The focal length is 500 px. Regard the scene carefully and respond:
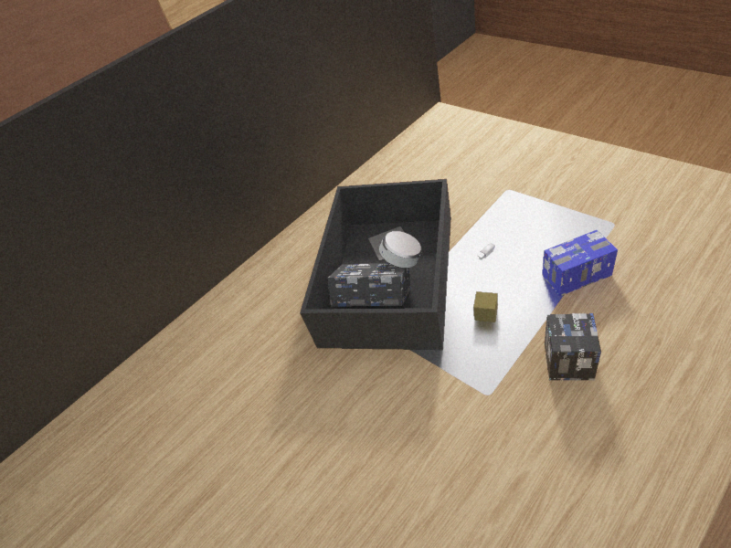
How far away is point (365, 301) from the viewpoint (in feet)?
3.293

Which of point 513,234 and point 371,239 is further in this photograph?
point 371,239

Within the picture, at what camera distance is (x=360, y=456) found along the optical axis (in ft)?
2.822

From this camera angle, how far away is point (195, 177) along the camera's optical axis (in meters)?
1.068

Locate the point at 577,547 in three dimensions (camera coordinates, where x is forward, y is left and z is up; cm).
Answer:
(70.5, -29.9, -38.7)

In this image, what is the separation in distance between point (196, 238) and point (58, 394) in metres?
0.428

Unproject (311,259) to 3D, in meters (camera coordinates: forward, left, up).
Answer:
(1.218, 0.133, 0.035)

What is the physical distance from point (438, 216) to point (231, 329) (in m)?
0.550

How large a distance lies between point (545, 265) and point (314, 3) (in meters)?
0.762

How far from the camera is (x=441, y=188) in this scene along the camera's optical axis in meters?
1.139

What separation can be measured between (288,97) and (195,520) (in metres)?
0.893

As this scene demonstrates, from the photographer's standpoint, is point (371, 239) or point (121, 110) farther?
point (371, 239)

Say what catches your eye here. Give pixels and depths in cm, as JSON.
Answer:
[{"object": "can", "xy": [400, 249], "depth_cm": 101.1}, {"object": "block", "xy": [485, 306], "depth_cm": 96.4}, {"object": "box", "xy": [369, 285], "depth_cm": 99.2}]

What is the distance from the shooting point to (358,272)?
3.366 feet

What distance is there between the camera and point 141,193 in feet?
3.265

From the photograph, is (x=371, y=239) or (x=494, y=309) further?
(x=371, y=239)

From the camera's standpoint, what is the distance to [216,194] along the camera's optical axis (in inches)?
44.23

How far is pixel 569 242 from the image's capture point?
0.985 metres
